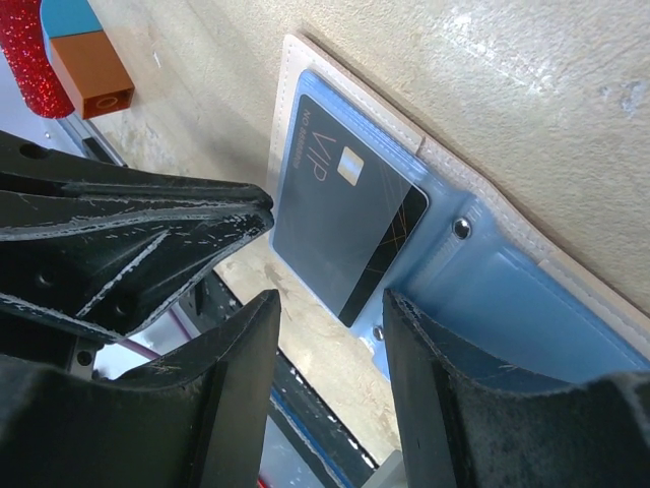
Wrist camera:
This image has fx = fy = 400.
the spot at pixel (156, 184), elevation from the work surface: 2.0 inches
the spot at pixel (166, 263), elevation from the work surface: 2.3 inches
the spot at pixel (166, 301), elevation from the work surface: 2.5 inches
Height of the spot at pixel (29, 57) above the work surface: 1.2 inches
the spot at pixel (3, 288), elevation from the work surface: 4.1 inches
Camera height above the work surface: 3.6 inches
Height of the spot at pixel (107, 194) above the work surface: 2.6 inches
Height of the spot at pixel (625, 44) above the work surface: 0.0 inches
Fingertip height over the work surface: 0.8 inches
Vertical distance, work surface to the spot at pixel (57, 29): 1.0 inches
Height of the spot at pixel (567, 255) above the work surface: 0.0 inches
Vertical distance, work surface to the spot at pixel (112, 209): 2.7 inches
